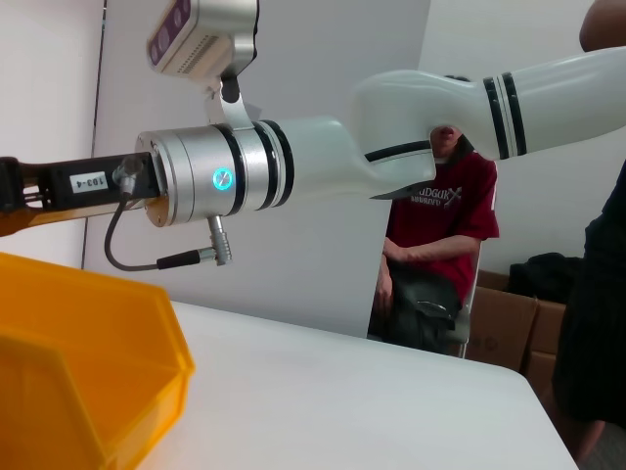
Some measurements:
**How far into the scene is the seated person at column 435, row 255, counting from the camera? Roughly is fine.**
2.1 m

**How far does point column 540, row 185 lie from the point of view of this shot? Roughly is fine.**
2.8 m

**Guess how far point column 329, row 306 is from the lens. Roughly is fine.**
0.8 m

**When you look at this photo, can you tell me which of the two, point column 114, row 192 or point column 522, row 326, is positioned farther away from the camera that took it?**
Point column 522, row 326

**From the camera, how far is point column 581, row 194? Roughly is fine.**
2.8 m

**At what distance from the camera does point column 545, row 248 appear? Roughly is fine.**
2.9 m

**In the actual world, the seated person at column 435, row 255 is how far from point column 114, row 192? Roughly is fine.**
1.8 m

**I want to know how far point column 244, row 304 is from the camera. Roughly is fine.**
0.8 m

